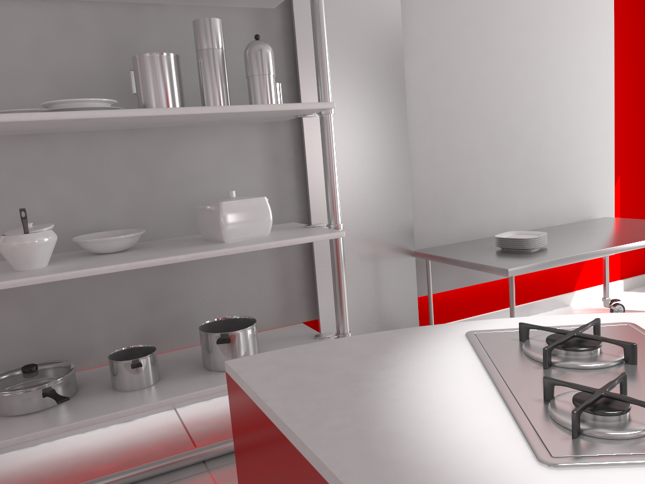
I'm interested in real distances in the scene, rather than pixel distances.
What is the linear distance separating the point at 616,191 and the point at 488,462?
13.9 ft

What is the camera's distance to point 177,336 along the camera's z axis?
258 cm

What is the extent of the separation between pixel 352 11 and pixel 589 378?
236 centimetres

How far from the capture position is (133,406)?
6.46 ft

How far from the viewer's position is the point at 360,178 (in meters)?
2.84

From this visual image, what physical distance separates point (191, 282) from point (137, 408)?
74cm

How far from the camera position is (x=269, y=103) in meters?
2.13

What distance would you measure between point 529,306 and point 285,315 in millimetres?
1995

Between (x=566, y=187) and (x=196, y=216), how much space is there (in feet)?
7.84

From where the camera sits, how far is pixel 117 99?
7.77ft

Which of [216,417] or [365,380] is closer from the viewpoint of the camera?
[365,380]

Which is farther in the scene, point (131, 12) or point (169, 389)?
point (131, 12)

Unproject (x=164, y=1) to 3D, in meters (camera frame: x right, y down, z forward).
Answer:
(-0.66, -1.00, 2.33)

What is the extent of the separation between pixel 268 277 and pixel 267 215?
0.56 metres

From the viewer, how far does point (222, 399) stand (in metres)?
2.96

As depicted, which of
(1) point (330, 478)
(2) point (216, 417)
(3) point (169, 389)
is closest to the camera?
(1) point (330, 478)

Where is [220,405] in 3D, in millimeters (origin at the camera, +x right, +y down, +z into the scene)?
(-527, 846, 2892)

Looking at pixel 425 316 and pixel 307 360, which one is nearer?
pixel 307 360

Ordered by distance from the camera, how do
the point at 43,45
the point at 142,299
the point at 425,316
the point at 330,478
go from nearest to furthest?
the point at 330,478 → the point at 43,45 → the point at 142,299 → the point at 425,316

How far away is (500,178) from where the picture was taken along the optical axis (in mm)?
3335

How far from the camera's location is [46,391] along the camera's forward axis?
1.99 metres

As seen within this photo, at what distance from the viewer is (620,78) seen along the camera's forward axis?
4.14 metres

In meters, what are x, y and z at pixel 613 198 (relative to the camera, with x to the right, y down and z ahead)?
(1.98, -0.29, 3.79)
